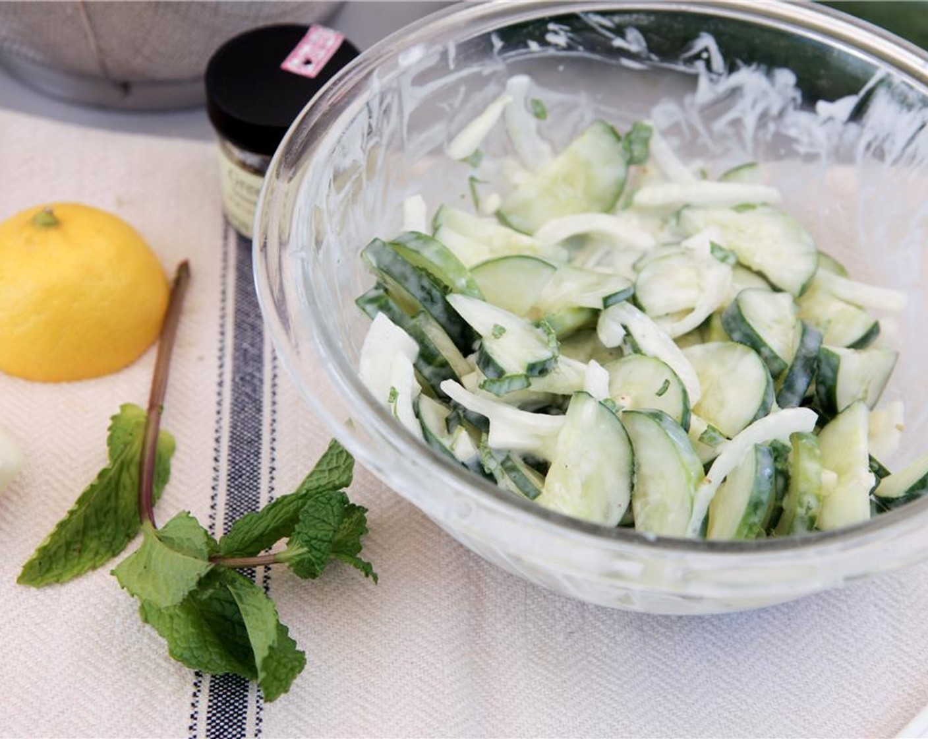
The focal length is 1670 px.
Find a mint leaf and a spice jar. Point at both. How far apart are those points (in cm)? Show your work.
Mint leaf: pixel (102, 507), depth ≈ 48.7 cm
Spice jar: pixel (263, 101), depth ≈ 54.5 cm
Gap across the image ≈ 13.4 cm
Depth gap = 54.5 - 48.7 = 5.8 cm
Total distance = √(gap across the image² + depth gap²) = √(13.4² + 5.8²) = 14.6 cm
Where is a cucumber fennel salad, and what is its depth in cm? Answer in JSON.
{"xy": [635, 340], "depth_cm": 48.0}
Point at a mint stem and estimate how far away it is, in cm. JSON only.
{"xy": [159, 395], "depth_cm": 52.1}
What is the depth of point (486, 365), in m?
0.460
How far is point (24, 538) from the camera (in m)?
0.489
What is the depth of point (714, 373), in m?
0.480
